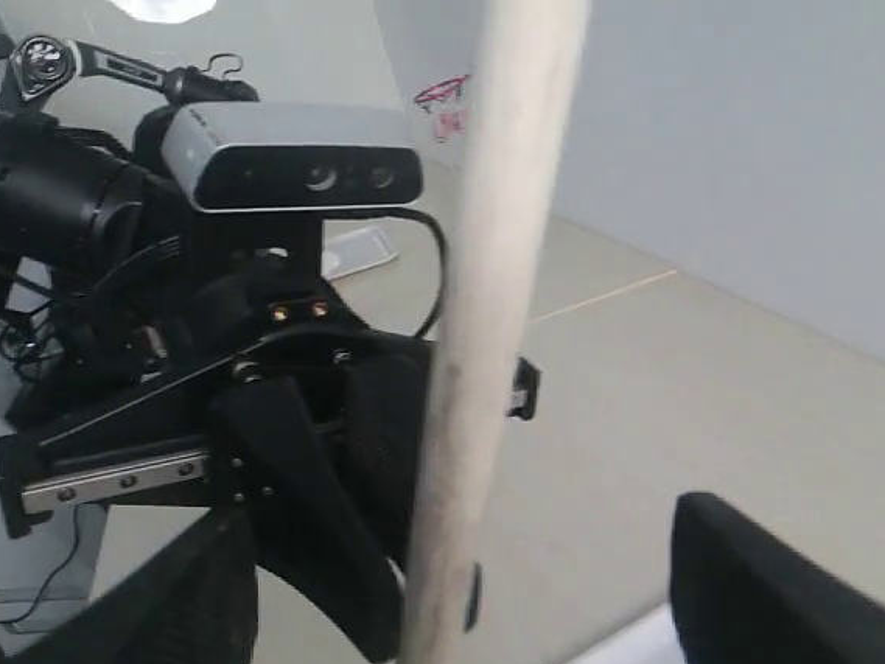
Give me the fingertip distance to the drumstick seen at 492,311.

40 mm

